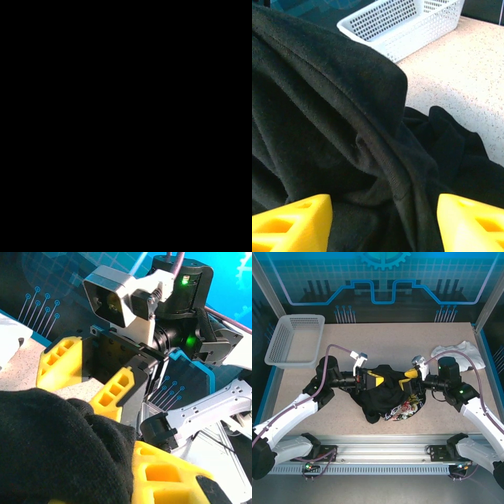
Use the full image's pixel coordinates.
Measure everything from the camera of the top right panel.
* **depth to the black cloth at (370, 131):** 89 mm.
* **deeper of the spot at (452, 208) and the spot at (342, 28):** The spot at (342, 28).
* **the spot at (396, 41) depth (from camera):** 534 mm.
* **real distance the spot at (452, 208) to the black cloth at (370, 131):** 44 mm.
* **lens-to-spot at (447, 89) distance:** 478 mm.
